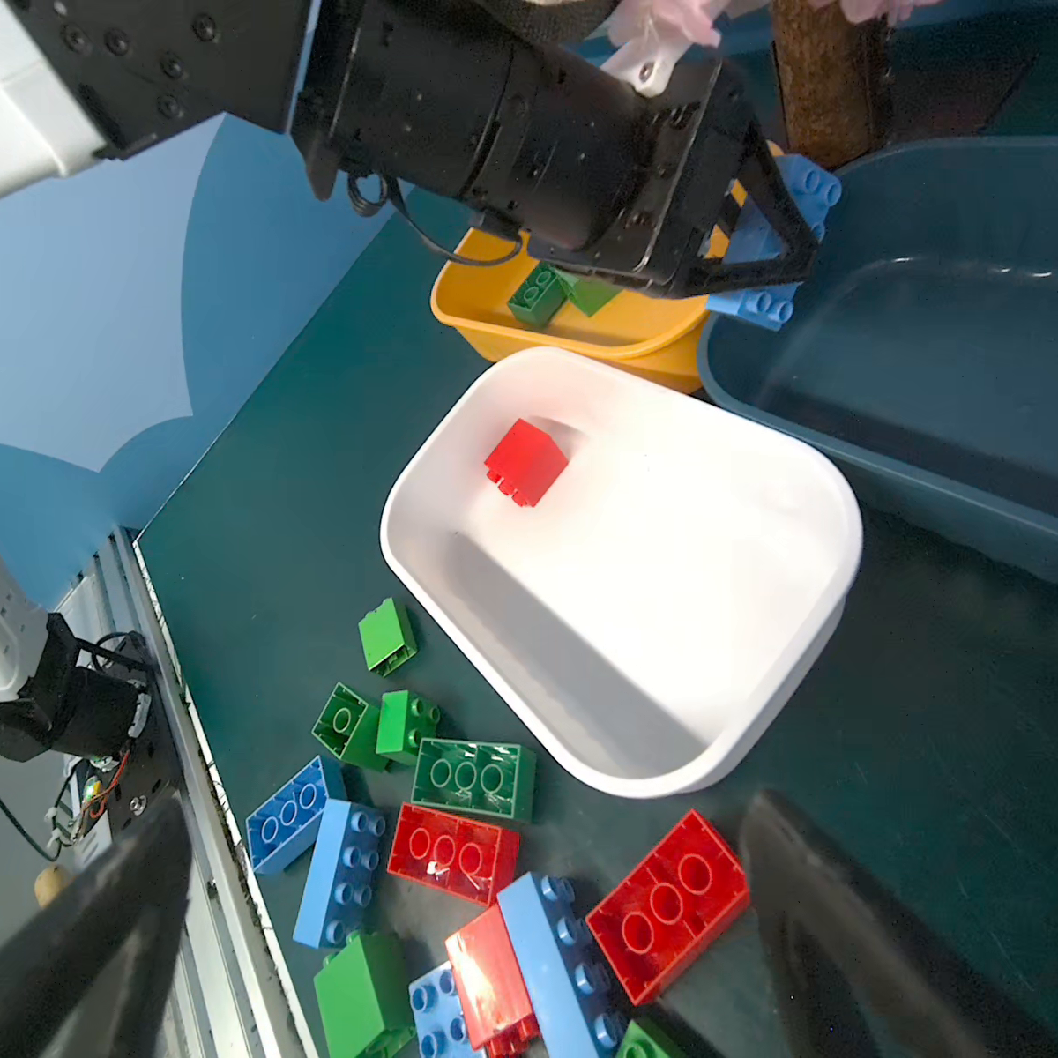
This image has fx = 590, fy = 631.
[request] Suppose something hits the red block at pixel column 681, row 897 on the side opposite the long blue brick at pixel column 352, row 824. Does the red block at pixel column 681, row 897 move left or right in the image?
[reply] left
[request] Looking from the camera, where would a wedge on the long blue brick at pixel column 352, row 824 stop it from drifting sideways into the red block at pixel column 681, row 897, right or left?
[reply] right
